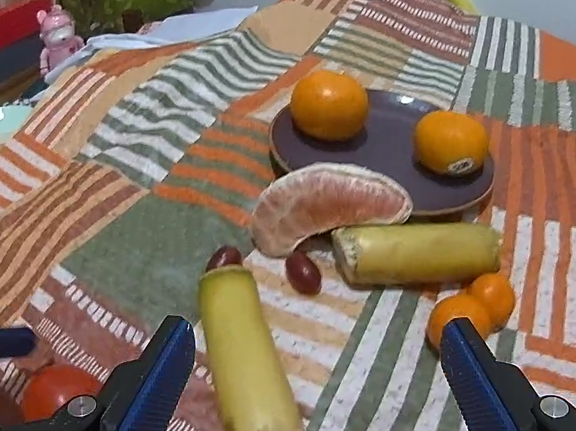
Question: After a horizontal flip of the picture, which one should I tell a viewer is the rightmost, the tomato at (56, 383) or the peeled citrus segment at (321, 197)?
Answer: the tomato

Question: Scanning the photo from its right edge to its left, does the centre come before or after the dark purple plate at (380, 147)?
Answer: after

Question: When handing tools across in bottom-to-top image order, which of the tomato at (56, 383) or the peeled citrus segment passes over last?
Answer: the peeled citrus segment

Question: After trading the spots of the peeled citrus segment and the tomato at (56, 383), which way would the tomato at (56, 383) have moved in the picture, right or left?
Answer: right

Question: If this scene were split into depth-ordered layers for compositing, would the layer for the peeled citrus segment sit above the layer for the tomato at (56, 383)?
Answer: no

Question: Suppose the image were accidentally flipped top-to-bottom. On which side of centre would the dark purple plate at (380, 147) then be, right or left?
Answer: right

